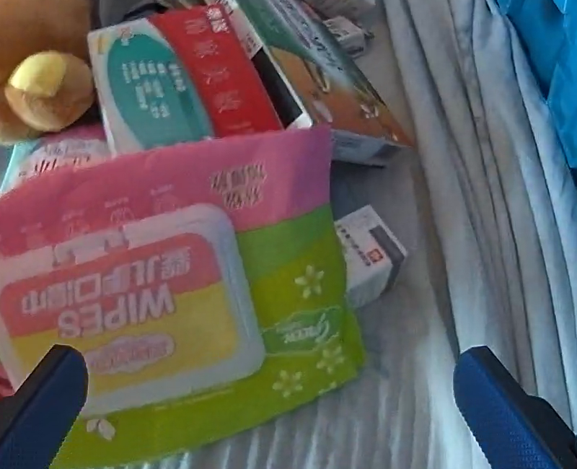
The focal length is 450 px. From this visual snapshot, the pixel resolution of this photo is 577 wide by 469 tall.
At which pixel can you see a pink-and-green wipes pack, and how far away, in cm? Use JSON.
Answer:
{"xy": [143, 297], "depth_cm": 14.6}

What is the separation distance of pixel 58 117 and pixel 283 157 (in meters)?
0.104

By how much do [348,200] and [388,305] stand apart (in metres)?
0.064

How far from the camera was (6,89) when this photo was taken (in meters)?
0.168

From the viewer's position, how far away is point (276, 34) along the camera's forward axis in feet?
0.705

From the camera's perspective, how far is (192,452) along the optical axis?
17.4 centimetres

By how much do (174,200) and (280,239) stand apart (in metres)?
0.039

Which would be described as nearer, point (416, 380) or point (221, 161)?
point (221, 161)

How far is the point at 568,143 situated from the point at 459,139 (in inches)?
3.94

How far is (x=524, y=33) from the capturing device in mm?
287

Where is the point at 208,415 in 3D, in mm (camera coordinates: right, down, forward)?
(-31, 71, 162)

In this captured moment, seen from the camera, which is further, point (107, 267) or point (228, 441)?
point (228, 441)

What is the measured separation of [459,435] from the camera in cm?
16.5

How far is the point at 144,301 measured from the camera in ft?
0.478

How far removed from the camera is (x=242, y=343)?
15.8cm

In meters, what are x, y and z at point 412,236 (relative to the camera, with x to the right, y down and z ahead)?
(0.063, 0.001, 0.222)

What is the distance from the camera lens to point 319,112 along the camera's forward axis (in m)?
0.194

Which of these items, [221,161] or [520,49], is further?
[520,49]
